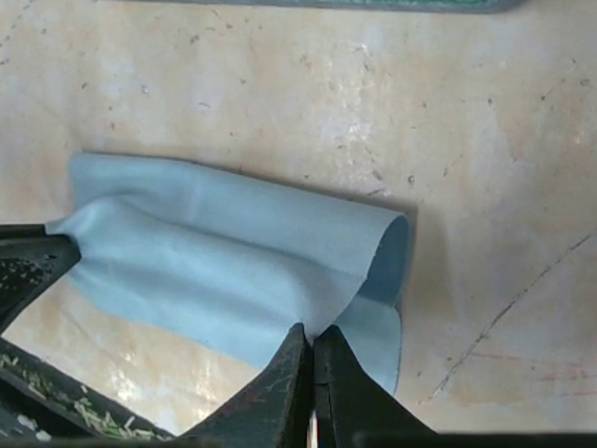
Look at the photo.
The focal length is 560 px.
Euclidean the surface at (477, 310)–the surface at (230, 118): 9.2 cm.
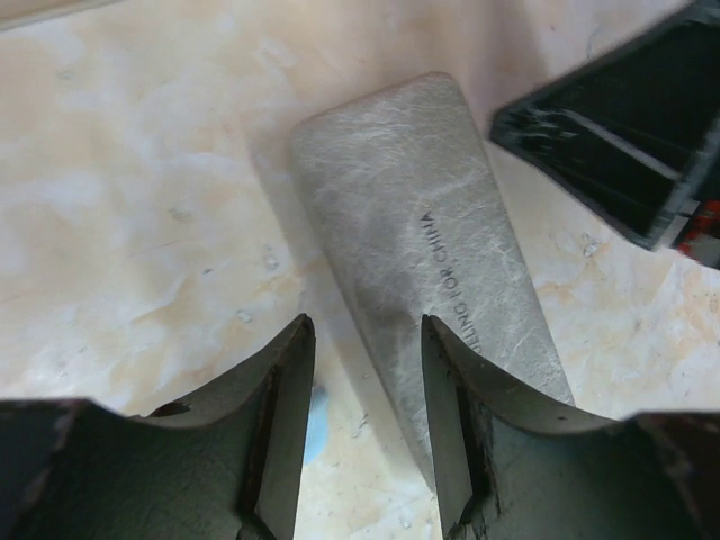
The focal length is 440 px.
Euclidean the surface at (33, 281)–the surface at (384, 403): 14.4 cm.
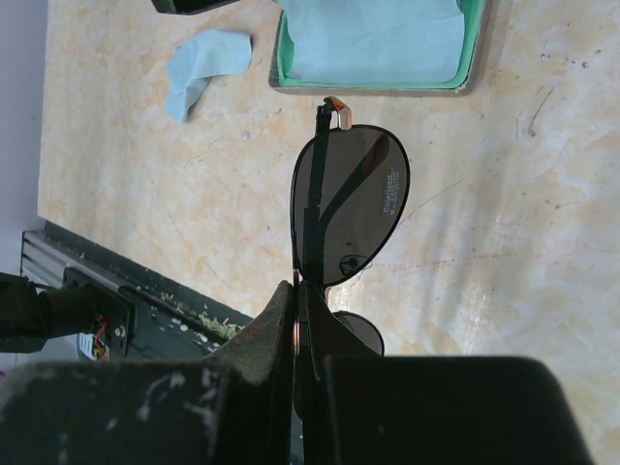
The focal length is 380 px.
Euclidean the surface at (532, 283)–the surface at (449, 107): 11.9 cm.
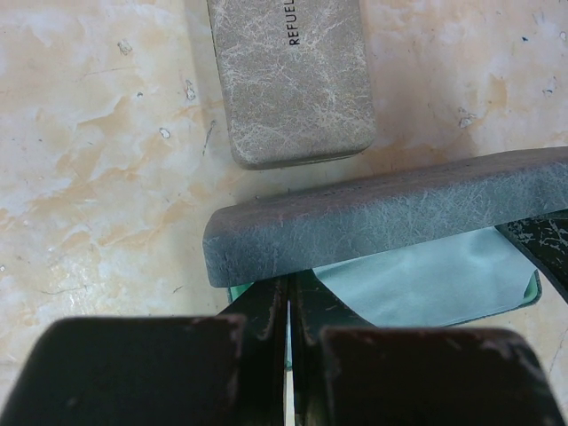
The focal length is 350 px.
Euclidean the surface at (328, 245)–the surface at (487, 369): 8.6 cm.
